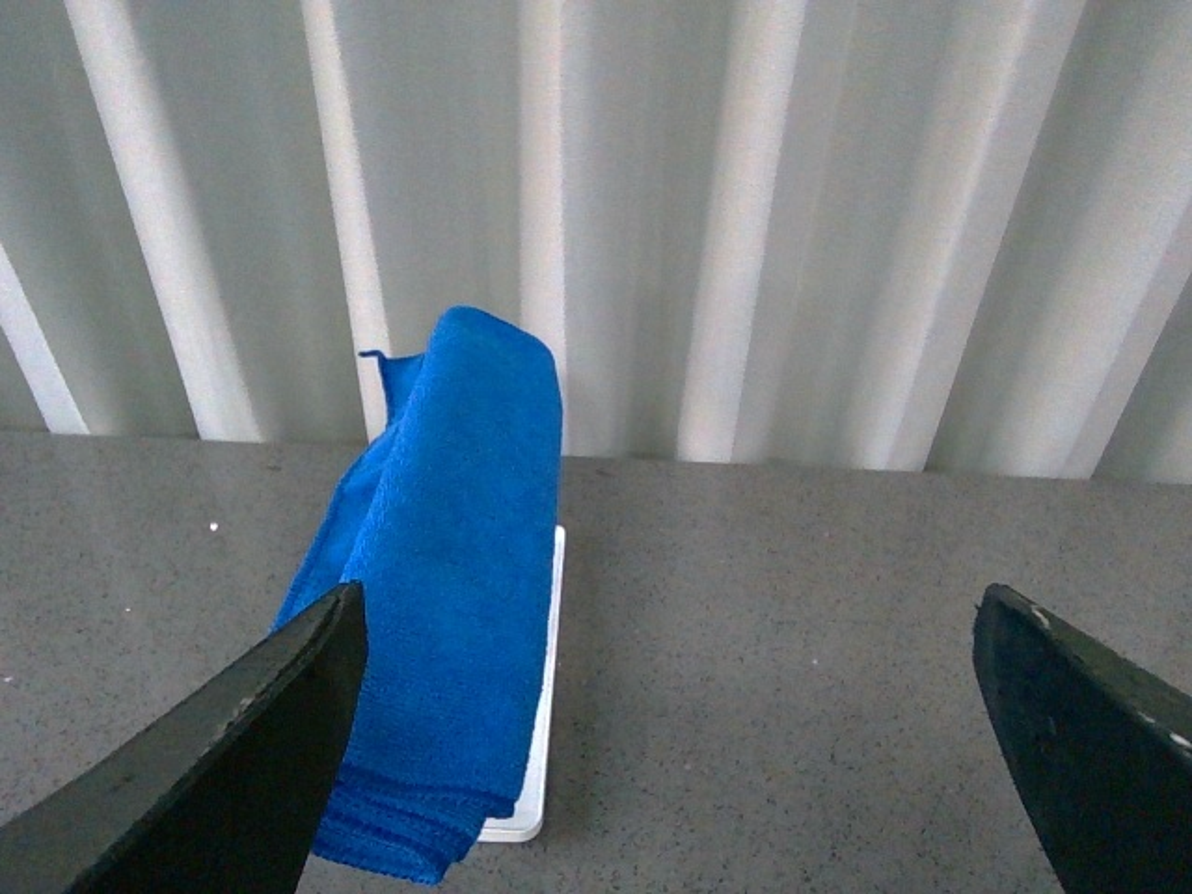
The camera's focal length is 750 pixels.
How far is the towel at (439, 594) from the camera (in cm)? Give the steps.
True size: about 11.3 cm
Endpoints: (293, 583), (558, 603)
Size in the image = sqrt((558 - 293)^2 + (603 - 583)^2) = 266 px
Distance = focal length * true size / size in the image = 750 * 11.3 / 266 = 31.9 cm
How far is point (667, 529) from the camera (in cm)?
59.1
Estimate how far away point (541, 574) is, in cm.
33.5
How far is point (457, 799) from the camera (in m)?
0.235
